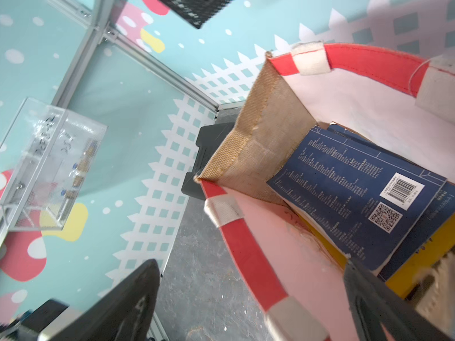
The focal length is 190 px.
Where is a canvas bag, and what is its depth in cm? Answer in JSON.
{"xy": [356, 86], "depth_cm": 20.2}
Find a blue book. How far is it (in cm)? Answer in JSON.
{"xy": [364, 193], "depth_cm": 24.5}
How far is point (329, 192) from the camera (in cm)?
27.2
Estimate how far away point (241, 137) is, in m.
0.25
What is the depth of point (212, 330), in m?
0.47
